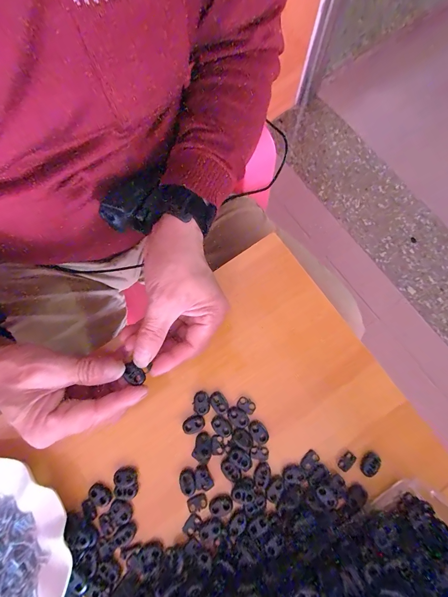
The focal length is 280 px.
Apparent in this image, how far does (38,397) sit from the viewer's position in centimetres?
21.6

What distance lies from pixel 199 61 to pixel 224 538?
0.43 meters

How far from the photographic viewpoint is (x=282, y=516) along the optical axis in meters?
0.25

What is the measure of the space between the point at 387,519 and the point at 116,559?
0.24m

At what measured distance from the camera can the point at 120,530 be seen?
25.8 cm

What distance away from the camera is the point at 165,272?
22.3cm

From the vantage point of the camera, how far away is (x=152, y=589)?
243 millimetres

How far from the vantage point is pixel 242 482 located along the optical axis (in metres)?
0.26

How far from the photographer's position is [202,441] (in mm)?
274

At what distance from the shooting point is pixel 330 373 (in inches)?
11.75

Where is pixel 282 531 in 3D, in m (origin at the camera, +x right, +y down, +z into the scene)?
(0.052, 0.207, 0.249)

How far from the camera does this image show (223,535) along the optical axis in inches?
10.02

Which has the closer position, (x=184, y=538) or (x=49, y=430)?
(x=49, y=430)

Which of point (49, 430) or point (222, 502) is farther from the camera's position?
point (222, 502)

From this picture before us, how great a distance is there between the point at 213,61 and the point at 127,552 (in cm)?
45.0

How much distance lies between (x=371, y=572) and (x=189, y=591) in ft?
0.49

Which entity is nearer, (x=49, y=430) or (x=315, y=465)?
(x=49, y=430)

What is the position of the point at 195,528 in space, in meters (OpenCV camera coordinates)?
(-0.026, 0.213, 0.259)

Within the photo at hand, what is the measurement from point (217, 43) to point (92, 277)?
0.31 metres

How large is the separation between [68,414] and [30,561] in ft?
0.50

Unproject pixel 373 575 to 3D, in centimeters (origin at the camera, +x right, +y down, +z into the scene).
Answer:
(11.9, 22.1, 22.3)
